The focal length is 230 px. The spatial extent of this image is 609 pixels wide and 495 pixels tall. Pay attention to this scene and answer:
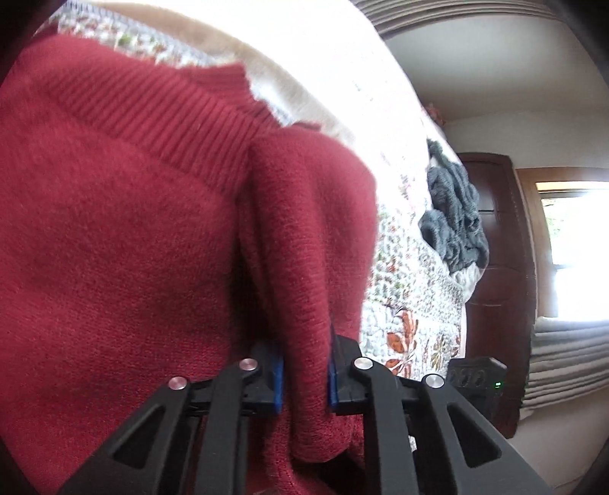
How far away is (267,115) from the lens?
161mm

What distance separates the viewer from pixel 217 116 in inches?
5.03

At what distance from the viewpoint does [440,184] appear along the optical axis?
0.68 metres

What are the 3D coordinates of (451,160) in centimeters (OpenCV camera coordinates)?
(65.5, -44.1, 82.2)

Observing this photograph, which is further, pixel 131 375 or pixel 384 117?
pixel 384 117

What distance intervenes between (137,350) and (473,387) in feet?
0.91

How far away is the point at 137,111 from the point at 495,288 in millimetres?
1455

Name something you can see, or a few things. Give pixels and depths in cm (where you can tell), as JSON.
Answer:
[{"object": "bright window", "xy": [575, 247]}, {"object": "floral quilt", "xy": [404, 305], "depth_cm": 37.3}, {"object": "dark wooden door", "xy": [498, 247], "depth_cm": 100.1}, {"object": "grey knitted garment", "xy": [453, 217], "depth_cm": 71.4}, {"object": "dark red knitted sweater", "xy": [133, 236], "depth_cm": 8.9}]

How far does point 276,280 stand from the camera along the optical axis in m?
0.10

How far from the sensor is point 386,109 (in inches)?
18.34

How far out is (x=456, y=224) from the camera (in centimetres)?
73.4

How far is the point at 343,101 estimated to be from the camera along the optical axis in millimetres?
315

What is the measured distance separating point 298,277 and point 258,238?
0.03m

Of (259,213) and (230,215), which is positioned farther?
(230,215)

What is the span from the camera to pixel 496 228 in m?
1.03

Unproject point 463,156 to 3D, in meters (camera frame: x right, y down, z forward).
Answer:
(1.092, -0.708, 1.223)

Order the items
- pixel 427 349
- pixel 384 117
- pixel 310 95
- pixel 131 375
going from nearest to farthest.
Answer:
pixel 131 375 < pixel 310 95 < pixel 384 117 < pixel 427 349

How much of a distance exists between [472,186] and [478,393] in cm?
99.1
